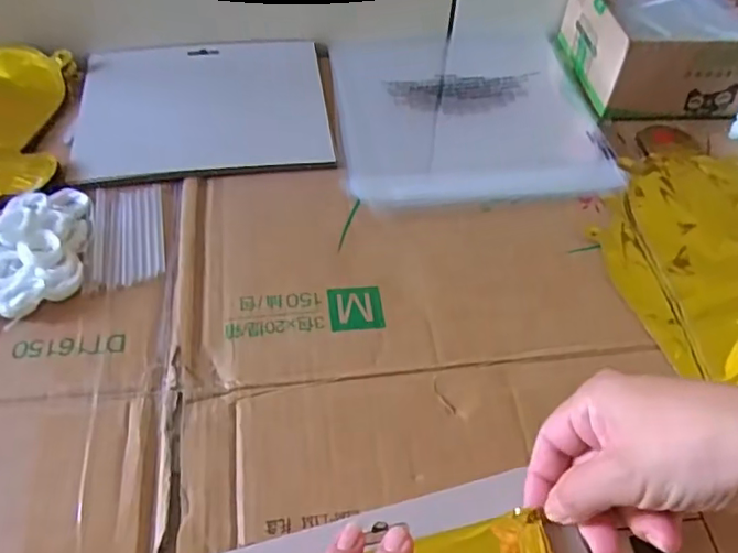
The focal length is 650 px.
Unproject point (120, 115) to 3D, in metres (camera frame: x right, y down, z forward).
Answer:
(-0.201, -0.131, 0.523)

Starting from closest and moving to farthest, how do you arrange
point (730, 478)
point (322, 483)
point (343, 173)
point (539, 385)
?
point (730, 478), point (322, 483), point (539, 385), point (343, 173)

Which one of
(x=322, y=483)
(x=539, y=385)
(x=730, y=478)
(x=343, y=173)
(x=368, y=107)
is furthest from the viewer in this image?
(x=368, y=107)

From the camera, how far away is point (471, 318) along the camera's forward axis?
0.408m

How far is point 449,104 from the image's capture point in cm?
54.7

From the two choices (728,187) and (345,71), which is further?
(345,71)

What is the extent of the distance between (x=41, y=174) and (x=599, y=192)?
0.406 metres

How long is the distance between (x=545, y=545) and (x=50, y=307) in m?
0.318

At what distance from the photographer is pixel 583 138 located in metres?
0.523

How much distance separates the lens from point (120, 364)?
14.98 inches

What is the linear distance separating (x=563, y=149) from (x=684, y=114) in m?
0.118

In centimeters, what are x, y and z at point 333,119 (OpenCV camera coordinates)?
(-2.9, -12.7, 52.4)

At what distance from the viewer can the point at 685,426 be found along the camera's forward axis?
0.264 metres

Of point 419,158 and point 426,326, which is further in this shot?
point 419,158

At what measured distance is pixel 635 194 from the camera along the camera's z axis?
48.0cm

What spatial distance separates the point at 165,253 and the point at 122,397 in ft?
0.355

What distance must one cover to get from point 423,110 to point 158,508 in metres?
0.363

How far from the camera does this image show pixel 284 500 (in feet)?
1.098

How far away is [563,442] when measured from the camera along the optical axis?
1.047ft

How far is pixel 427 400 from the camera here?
371mm

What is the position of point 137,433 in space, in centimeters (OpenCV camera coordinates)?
(-12.6, 8.6, 35.2)

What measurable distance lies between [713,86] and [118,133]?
1.572ft

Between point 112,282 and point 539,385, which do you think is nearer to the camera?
point 539,385
